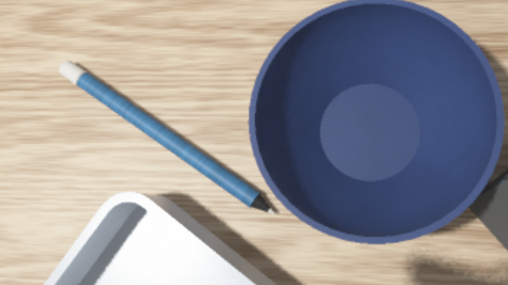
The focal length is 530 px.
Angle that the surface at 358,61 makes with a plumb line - 40 deg
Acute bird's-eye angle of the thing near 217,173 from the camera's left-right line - 35 deg
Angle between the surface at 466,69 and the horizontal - 69 deg
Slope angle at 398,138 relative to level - 0 deg
